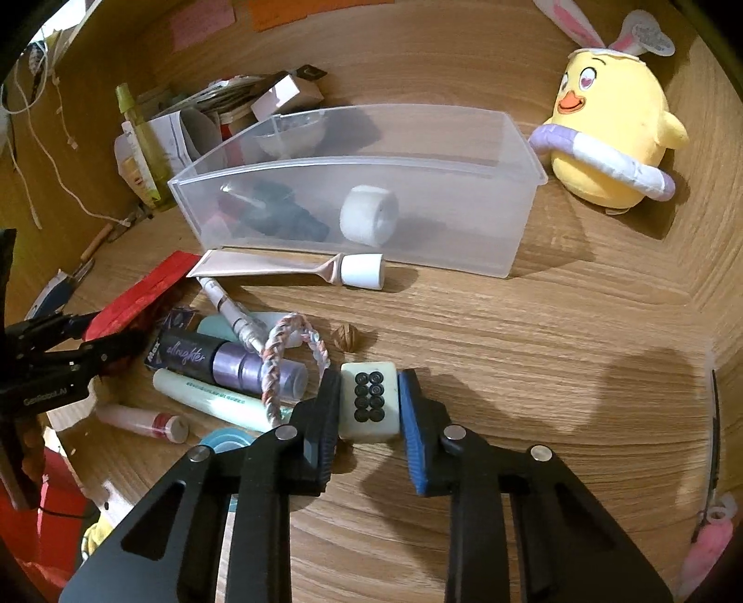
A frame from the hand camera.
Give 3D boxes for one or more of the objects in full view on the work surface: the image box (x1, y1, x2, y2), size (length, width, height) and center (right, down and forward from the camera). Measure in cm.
1. white squeeze tube: [197, 277, 268, 354], [9.7, 1.3, 2.9], [-8.3, 0.7, 15.6] cm

